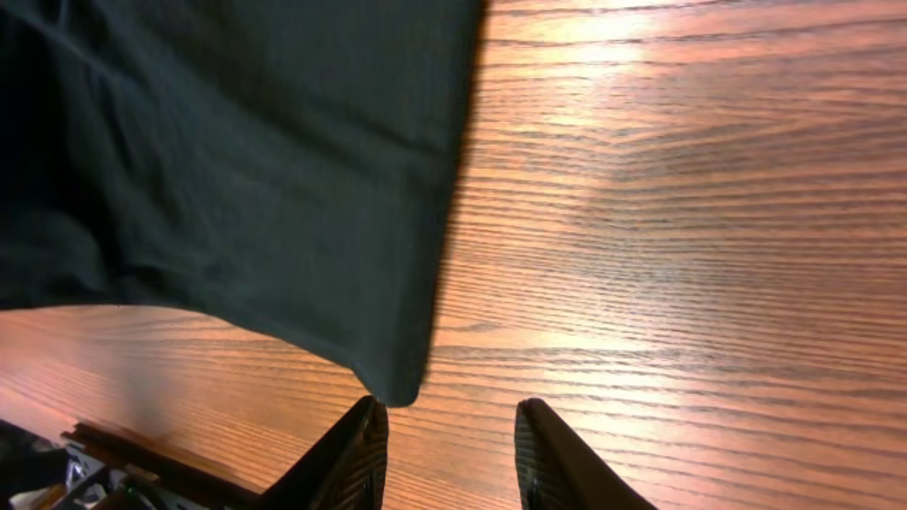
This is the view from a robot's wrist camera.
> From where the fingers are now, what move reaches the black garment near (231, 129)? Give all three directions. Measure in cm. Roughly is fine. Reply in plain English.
The gripper-frame move from the fingertips to the black garment is 11 centimetres left, 3 centimetres up and 17 centimetres forward.
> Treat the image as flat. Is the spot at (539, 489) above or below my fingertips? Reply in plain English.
The spot at (539, 489) appears below the fingertips in the image.
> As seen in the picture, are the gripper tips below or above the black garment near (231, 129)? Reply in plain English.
In the picture, the gripper tips are below the black garment near (231, 129).
